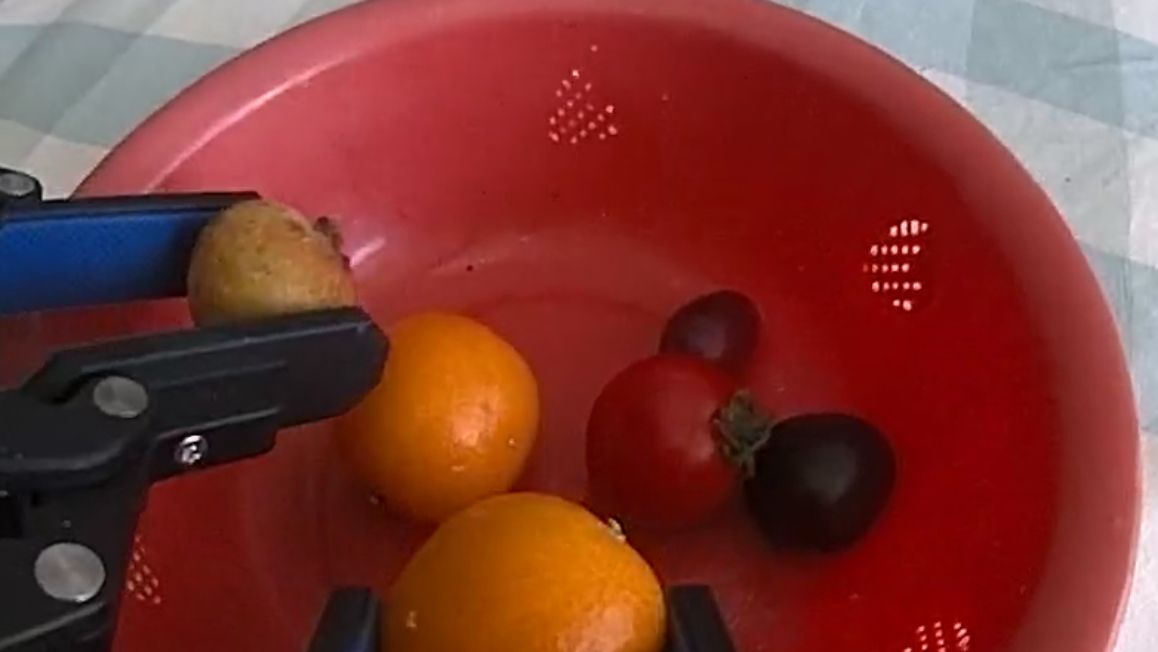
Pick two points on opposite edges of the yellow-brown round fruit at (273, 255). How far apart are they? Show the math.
Actual size ~ 2.4 cm
Edge pixels: (189, 266), (339, 248)
Size in pixels = sqrt((339 - 189)**2 + (266 - 248)**2) = 151 px
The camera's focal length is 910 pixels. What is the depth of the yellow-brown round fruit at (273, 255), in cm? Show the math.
Depth = focal length * actual size / size in pixels = 910 * 2.4 / 151 = 14.5 cm
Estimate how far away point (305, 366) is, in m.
0.124
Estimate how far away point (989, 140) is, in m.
0.149
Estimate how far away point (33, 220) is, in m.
0.124
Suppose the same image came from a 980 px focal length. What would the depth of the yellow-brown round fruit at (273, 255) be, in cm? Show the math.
Depth = focal length * actual size / size in pixels = 980 * 2.4 / 151 = 15.6 cm
